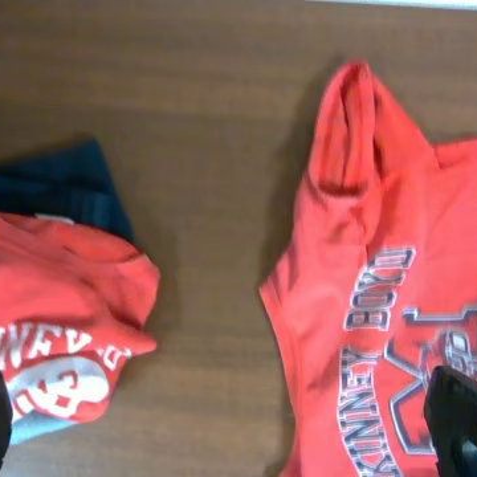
Along the gripper's pointing direction, the red shirt at (460, 264) lies ahead of the fingertips by 32.2 centimetres.
For the fingers to line up with the red shirt at (460, 264), the hand should shift 25.0 centimetres right.
Horizontally, the dark garment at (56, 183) is offset from the gripper to the left.
The distance between the lens and the dark garment is 45.5 centimetres.
